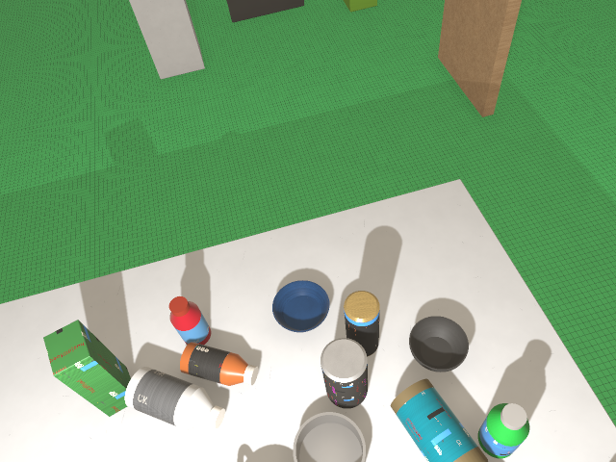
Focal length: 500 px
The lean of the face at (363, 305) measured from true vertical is 90°.
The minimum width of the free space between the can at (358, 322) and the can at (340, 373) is 0.9 inches.
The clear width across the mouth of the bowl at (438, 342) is 3.5 inches.
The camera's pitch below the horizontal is 53°.
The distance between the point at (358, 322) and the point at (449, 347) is 7.5 inches.
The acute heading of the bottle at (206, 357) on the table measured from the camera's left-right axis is 17°.
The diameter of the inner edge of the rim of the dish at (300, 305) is 3.8 inches.
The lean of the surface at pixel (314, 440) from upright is 90°.
